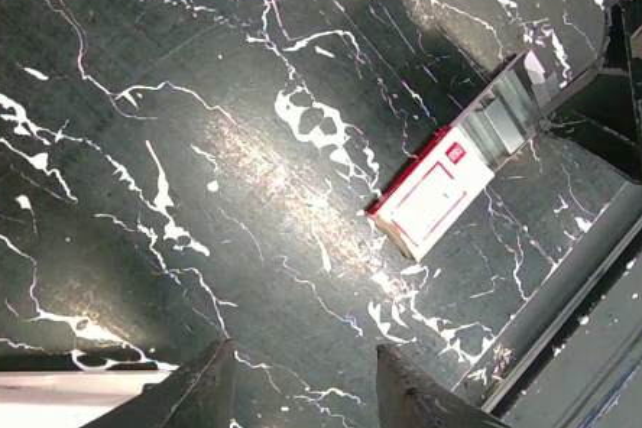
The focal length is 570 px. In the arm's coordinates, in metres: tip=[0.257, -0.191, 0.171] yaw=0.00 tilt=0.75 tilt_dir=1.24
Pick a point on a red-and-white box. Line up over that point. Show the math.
Red-and-white box: pixel (447, 177)
Spot straight below the gripper: (219, 273)
Offset right in the image ≈ 0.126 m
Offset up in the image ≈ 0.052 m
Image right, in the arm's axes = (cos(yaw), sin(yaw)) = (cos(0.00), sin(0.00)) = (1.000, 0.000)
Image up, in the arm's axes = (-sin(yaw), cos(yaw)) = (0.000, 1.000)
Move = offset right × image right + offset up × image up = 0.126 × (1.000, 0.000) + 0.052 × (0.000, 1.000) = (0.126, 0.052) m
New position = tip + move = (0.257, -0.191) + (0.126, 0.052) = (0.383, -0.139) m
Length of the move = √(0.126² + 0.052²) = 0.136 m
Already lined up (within 0.02 m)? 0.136 ≥ 0.02, so no
